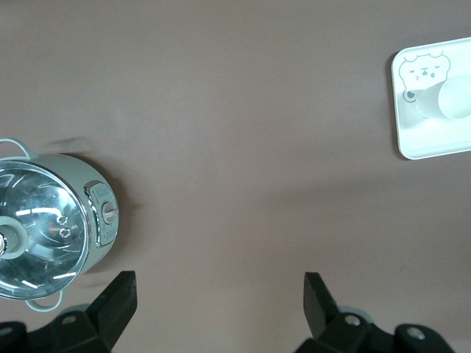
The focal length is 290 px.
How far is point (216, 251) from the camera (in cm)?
62.1
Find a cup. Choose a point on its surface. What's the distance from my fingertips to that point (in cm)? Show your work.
Where the fingertips would meet: pixel (219, 287), depth ≈ 16.4 cm
Cup: pixel (447, 99), depth ≈ 49.4 cm
Ahead = object depth - fingertip depth = 49.4 - 16.4 = 33.0 cm
Right of the fingertips ≈ 37.6 cm
Down from the fingertips ≈ -20.2 cm
Straight-line distance = √(ahead² + right² + down²) = √(33.0² + 37.6² + (-20.2)²) = 54.0 cm
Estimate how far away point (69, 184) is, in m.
0.47
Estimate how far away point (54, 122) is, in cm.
58.3
